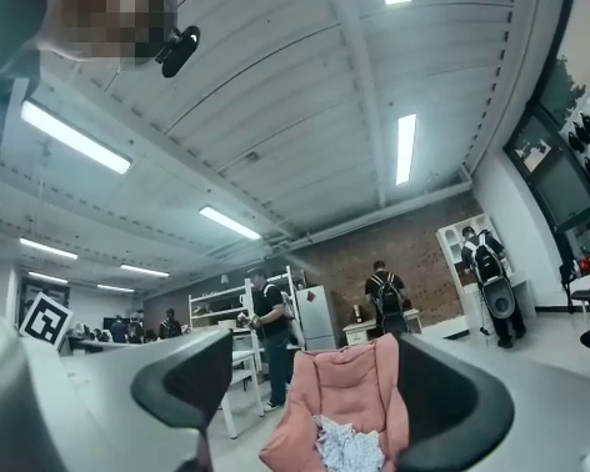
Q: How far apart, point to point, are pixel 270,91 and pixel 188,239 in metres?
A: 3.40 m
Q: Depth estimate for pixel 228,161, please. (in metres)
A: 2.25 m
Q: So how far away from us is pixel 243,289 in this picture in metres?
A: 3.92 m
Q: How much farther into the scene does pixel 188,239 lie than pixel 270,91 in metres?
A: 2.31 m
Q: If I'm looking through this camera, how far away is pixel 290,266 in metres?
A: 4.31 m
